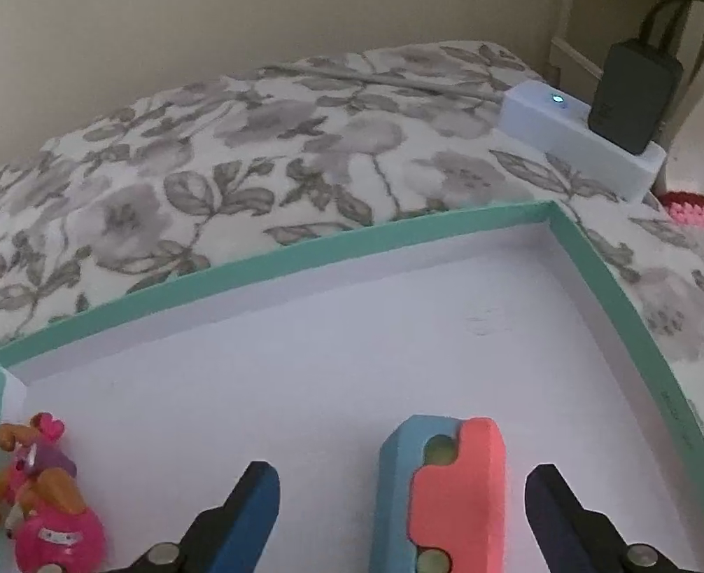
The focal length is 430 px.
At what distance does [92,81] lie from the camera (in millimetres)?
379

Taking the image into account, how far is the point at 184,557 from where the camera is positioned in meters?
0.066

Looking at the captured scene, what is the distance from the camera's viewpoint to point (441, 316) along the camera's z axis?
0.185 m

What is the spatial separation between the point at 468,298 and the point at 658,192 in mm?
196

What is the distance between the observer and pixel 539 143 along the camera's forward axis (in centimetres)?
26.7

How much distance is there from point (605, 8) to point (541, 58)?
0.373 ft

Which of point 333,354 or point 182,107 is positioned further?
point 182,107

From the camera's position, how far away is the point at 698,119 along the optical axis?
21.2 cm

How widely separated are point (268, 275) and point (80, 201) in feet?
0.682

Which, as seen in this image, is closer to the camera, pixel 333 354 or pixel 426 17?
pixel 333 354

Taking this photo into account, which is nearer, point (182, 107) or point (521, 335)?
point (521, 335)

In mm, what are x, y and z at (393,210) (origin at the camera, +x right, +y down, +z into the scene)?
(22, -42, 234)

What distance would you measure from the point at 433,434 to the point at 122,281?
190 mm

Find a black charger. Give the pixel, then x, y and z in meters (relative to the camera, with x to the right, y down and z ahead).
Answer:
[593, 127], at (0.150, -0.109, 0.234)

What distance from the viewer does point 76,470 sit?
151 mm

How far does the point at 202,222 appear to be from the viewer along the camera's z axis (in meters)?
0.243

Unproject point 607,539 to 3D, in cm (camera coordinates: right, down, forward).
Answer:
(4.9, 4.8, 6.2)

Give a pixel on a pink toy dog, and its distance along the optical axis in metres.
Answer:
(43,512), 0.107 metres

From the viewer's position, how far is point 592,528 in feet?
0.217
